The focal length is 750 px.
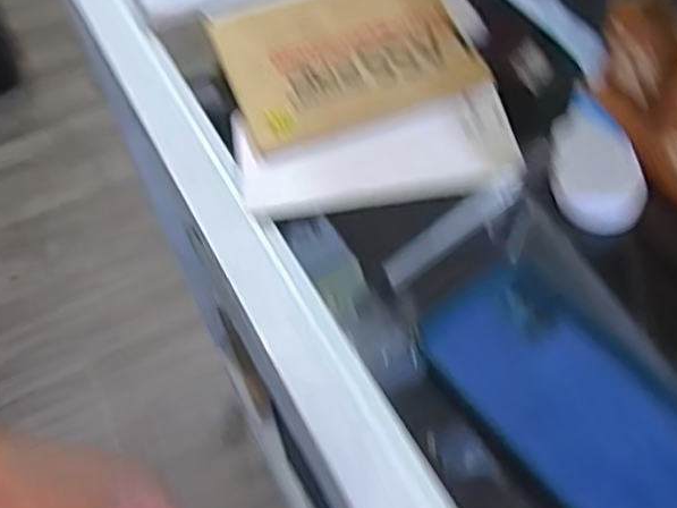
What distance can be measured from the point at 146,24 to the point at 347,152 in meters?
0.188

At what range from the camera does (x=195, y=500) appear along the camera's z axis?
137.8 cm

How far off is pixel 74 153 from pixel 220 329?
95.0cm

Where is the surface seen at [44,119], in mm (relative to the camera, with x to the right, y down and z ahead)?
(-786, -361, 2035)

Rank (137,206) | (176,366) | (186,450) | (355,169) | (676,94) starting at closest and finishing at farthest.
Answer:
(676,94)
(355,169)
(186,450)
(176,366)
(137,206)

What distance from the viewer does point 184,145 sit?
451 millimetres

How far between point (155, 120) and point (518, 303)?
0.241 meters

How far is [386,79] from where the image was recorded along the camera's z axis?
0.484m

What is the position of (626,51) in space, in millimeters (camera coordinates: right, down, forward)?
(164, -116, 418)

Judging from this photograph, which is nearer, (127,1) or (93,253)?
(127,1)

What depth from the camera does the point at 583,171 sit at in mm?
405

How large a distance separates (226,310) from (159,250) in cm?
60.0

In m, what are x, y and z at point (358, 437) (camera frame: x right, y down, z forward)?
(0.010, 0.087, 0.357)

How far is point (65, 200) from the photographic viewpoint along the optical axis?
6.200 feet

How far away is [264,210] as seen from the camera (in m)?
0.424

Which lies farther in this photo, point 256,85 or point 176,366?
point 176,366

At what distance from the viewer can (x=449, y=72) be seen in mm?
475

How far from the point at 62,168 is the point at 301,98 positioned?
161.3 cm

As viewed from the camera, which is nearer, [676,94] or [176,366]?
[676,94]

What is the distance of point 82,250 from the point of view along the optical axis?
1.781m

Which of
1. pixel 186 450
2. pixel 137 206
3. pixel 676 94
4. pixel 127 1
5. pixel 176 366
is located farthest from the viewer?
pixel 137 206

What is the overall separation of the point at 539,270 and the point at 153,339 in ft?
4.531

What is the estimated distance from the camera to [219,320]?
1.225m
